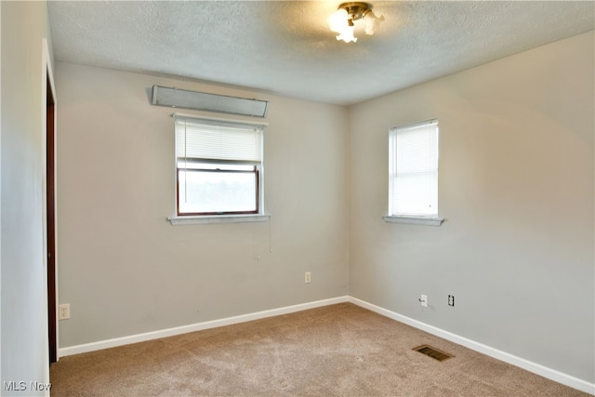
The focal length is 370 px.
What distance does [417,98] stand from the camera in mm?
3605

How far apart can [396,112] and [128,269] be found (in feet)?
9.89

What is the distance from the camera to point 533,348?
2748mm

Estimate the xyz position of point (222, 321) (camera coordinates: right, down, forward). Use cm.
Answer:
(-75, 123, 369)

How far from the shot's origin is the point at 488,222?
9.93 ft

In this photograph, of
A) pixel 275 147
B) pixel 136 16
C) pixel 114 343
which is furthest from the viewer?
pixel 275 147

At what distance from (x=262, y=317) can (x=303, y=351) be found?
36.6 inches

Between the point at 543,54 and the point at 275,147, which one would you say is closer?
the point at 543,54

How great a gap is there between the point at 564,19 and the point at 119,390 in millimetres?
3756

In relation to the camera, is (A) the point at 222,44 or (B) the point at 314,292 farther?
(B) the point at 314,292

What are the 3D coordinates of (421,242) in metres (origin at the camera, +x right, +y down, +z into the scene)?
(1.22, 0.43, 3.59)

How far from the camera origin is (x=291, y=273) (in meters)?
4.13

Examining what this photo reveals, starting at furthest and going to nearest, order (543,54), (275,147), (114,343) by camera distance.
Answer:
(275,147) → (114,343) → (543,54)

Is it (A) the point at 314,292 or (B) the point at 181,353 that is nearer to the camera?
(B) the point at 181,353

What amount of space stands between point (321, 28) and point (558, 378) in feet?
9.60

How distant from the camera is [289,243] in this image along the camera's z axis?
4.12m

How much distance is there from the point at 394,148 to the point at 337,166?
797 millimetres

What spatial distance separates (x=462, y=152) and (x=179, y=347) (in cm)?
299

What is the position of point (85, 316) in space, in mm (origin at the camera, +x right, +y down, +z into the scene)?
(-1778, 988, 3070)

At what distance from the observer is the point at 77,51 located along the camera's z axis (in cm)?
277

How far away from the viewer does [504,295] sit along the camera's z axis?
2.92m

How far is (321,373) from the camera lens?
2719 mm

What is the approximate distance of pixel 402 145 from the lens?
3.83 metres
